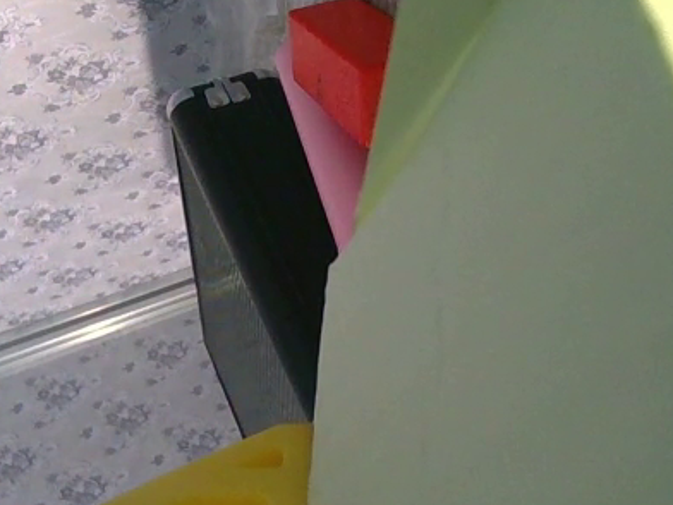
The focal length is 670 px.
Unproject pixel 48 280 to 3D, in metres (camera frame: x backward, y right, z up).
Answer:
(-0.729, -0.317, -0.031)

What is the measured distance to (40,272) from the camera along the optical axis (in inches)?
27.96

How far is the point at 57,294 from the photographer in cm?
75.8

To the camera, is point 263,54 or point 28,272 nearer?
point 263,54

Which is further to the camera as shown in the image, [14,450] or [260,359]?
[14,450]

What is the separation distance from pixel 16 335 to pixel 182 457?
0.243 m

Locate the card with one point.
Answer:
(565, 356)

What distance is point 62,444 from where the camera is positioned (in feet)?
2.462

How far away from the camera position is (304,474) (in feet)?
0.252

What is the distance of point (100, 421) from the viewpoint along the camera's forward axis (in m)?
0.768

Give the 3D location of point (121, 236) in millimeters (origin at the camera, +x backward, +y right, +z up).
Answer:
(-721, -235, 18)

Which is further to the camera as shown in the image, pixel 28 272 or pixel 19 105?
pixel 28 272

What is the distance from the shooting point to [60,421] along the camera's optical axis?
29.99 inches

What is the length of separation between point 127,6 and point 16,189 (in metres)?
0.214

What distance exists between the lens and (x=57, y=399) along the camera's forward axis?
0.774 meters

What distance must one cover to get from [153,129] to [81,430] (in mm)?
370

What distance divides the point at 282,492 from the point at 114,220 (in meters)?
0.662

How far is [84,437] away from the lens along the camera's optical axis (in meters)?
0.757
